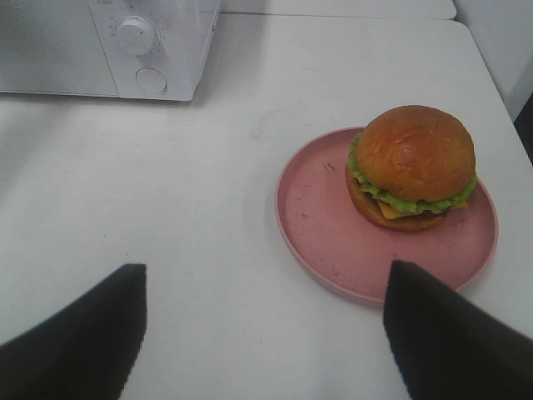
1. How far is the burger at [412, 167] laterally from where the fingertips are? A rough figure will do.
right by 13 cm
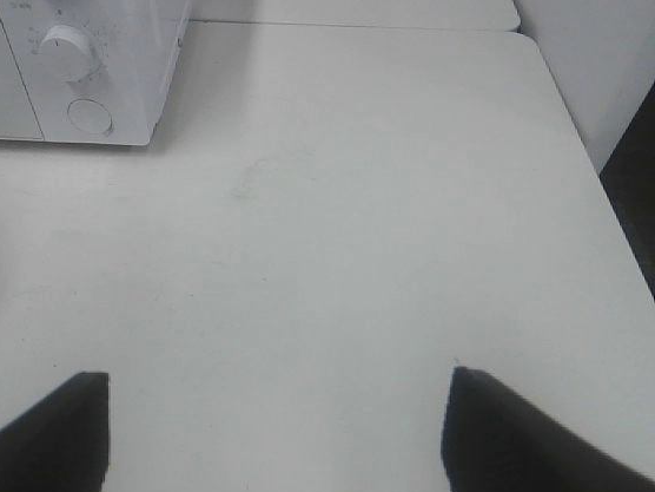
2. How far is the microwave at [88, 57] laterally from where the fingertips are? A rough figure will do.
left by 13 cm
